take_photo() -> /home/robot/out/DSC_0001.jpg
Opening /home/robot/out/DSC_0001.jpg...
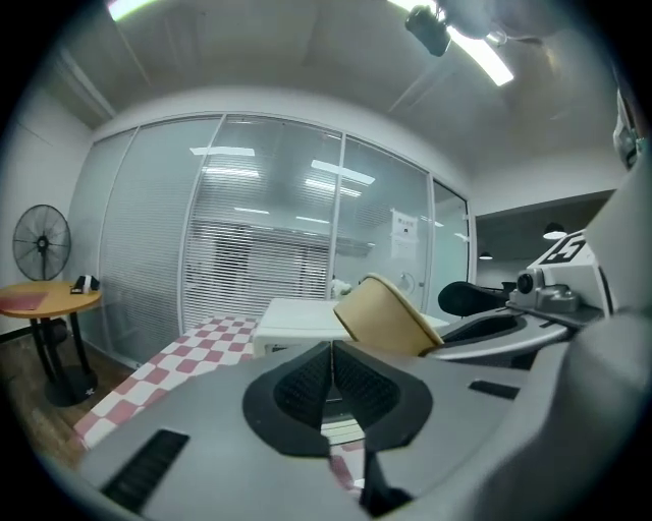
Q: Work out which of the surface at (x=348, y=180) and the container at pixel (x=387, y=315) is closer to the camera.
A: The container at pixel (x=387, y=315)
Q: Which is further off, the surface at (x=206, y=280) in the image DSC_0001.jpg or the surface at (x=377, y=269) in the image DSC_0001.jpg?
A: The surface at (x=377, y=269) in the image DSC_0001.jpg
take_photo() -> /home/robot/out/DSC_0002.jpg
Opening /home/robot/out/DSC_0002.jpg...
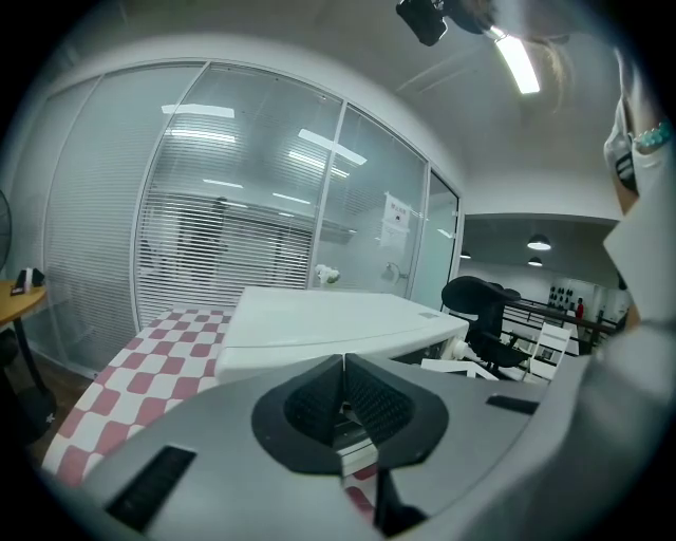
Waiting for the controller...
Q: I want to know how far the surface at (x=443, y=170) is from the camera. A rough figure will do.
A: Approx. 1.52 meters
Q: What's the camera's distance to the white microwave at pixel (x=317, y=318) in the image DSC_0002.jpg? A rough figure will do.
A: Approx. 0.22 meters
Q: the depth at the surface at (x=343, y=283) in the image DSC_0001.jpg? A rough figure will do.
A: Approx. 0.86 meters
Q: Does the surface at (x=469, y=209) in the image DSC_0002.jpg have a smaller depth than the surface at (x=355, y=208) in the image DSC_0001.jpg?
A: No
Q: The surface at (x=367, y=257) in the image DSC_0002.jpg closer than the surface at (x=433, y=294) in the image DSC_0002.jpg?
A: Yes
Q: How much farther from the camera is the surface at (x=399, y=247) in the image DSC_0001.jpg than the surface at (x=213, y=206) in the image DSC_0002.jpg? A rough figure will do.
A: 0.59 meters
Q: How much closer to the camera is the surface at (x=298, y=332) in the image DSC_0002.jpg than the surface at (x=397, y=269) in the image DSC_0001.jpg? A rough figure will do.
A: 1.09 meters
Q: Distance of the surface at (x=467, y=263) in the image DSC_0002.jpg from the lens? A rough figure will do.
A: Approx. 4.64 meters
